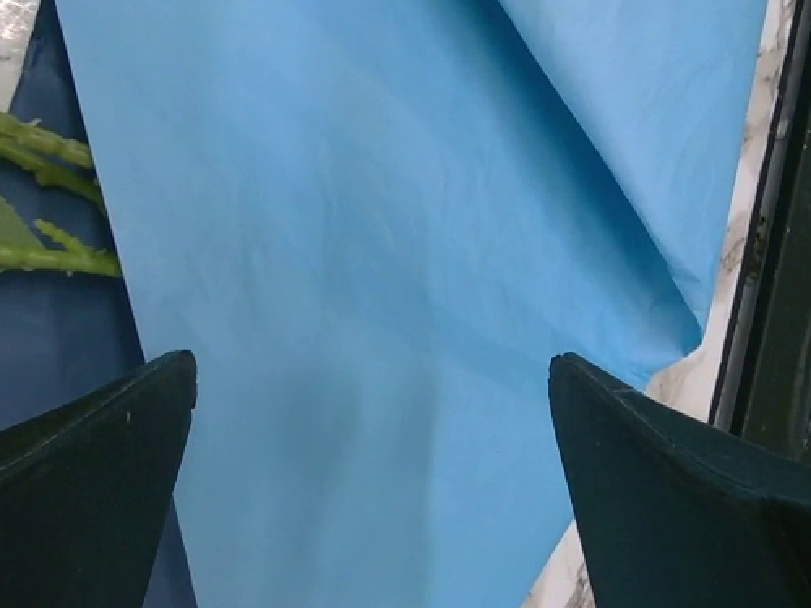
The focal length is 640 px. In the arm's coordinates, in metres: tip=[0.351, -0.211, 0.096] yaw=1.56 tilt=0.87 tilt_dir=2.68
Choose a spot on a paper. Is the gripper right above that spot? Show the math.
Paper: at (369, 211)
Going straight down, the gripper lands at: (289, 328)
Gap right in the image ≈ 0.032 m
Gap up in the image ≈ 0.037 m
Image right, in the arm's axes = (cos(yaw), sin(yaw)) = (cos(1.56), sin(1.56)) = (0.011, 1.000)
Image up, in the arm's axes = (-sin(yaw), cos(yaw)) = (-1.000, 0.011)
Move = gap right × image right + gap up × image up = 0.032 × (0.011, 1.000) + 0.037 × (-1.000, 0.011) = (-0.037, 0.032) m
Target = tip + move = (0.351, -0.211) + (-0.037, 0.032) = (0.314, -0.179) m
Length of the move = √((-0.037)² + 0.032²) = 0.049 m
Lined up (within 0.02 m)? 0.049 ≥ 0.02, so no
